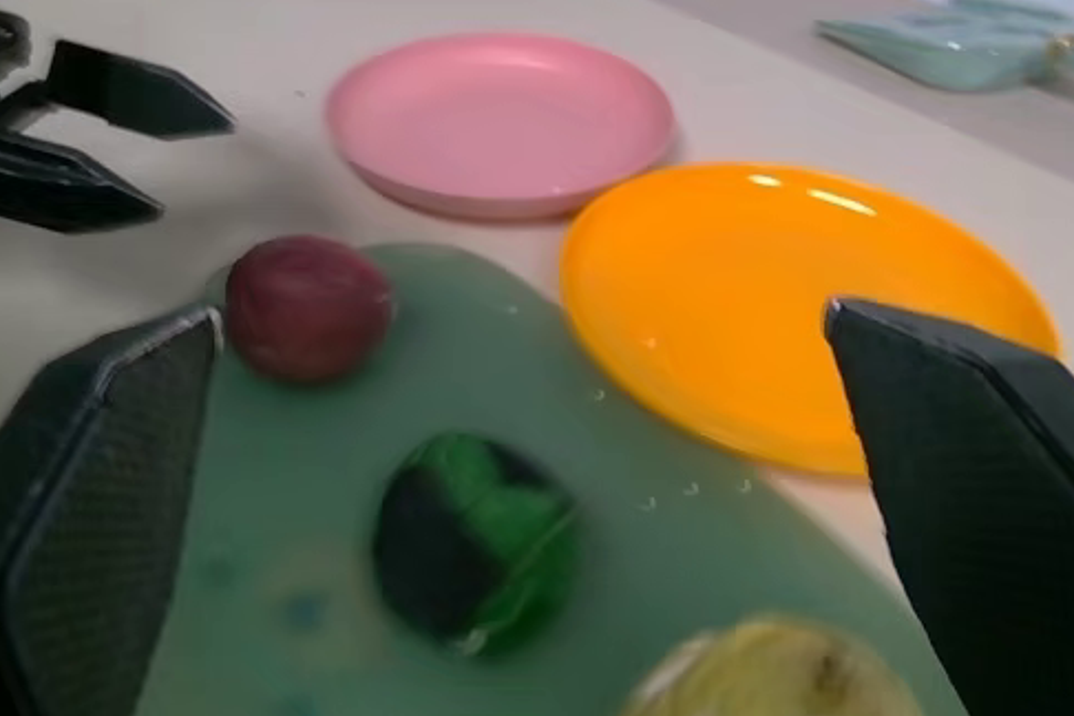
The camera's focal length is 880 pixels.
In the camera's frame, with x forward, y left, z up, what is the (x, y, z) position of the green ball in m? 0.227, -0.009, -0.069
